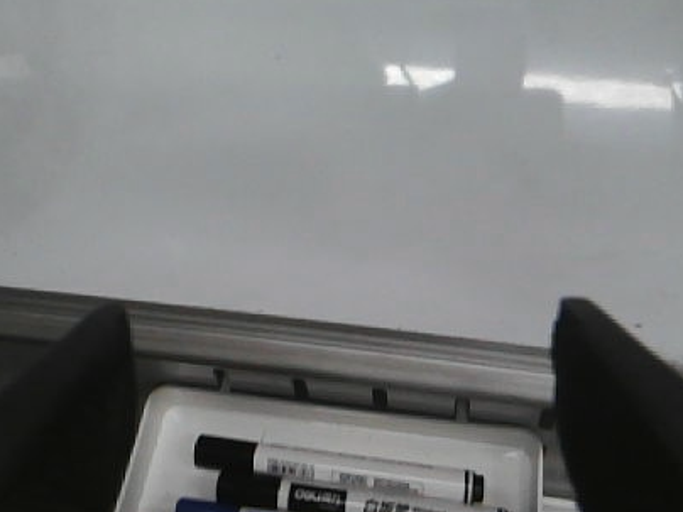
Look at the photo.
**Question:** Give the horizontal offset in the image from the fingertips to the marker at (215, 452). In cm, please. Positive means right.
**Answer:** -6.4

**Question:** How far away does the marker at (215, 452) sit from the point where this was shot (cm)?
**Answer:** 41.6

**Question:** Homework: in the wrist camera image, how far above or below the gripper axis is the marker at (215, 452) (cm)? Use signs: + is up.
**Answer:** -22.4

